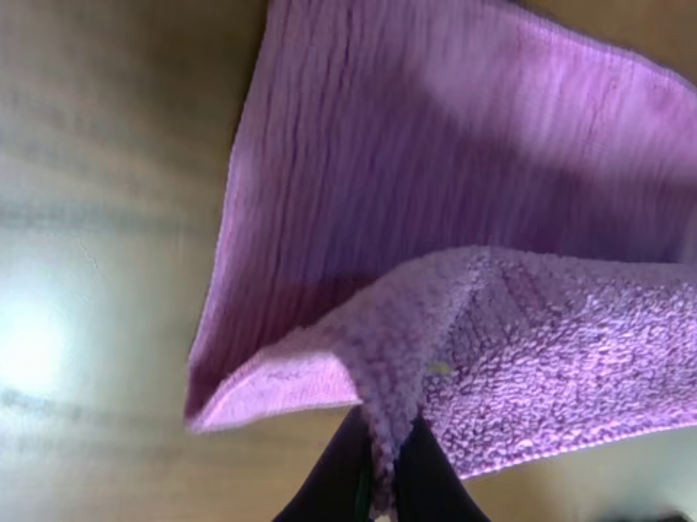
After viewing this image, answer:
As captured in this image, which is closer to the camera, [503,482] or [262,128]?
[262,128]

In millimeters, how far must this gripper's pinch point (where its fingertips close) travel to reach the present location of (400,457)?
26

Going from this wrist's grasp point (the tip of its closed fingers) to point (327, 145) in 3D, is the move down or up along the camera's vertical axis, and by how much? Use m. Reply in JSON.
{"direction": "up", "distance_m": 0.069}

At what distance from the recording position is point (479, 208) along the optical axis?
171 millimetres

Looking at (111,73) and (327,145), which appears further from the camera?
(327,145)

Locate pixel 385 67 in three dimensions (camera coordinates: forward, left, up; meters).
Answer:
(0.138, -0.011, 0.057)

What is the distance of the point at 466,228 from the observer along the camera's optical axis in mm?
172

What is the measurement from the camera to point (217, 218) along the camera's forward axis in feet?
0.470

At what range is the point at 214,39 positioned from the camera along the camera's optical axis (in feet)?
0.401

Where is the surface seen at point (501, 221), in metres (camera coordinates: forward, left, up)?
(0.178, -0.059, 0.015)

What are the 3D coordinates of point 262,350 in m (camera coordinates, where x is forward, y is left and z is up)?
(0.160, 0.029, -0.030)

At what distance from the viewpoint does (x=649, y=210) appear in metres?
0.215

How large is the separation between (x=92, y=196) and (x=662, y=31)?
21.2 cm

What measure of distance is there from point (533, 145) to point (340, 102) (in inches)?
3.07

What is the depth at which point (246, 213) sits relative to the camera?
14.3cm

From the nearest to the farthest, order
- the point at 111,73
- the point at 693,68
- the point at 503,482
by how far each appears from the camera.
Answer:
the point at 111,73
the point at 693,68
the point at 503,482

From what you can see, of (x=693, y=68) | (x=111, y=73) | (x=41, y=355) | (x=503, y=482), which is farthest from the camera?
(x=503, y=482)

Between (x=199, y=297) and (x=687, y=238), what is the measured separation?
0.789ft

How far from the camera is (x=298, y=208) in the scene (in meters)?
0.146

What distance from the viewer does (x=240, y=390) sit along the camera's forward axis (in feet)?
0.539

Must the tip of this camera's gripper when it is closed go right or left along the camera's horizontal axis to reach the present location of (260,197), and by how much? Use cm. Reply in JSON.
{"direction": "left", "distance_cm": 3.1}

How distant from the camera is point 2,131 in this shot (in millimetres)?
114

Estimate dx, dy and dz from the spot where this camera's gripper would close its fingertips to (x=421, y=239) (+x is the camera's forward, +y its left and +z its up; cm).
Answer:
(7.1, -2.1, 4.1)

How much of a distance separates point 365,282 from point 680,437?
363mm

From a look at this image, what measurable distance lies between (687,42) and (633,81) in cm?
3.6

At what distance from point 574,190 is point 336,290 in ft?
0.354

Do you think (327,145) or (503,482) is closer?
(327,145)
